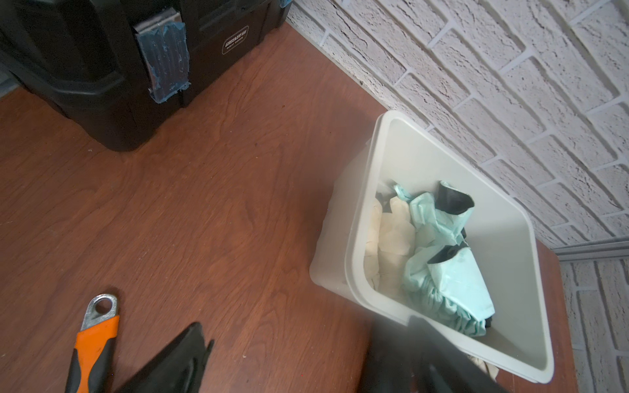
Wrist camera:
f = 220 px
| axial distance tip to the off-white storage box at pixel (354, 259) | 3 inches. |
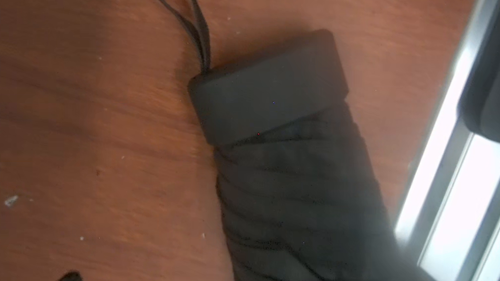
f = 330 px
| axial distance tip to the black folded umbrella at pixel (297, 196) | 1 inch. |
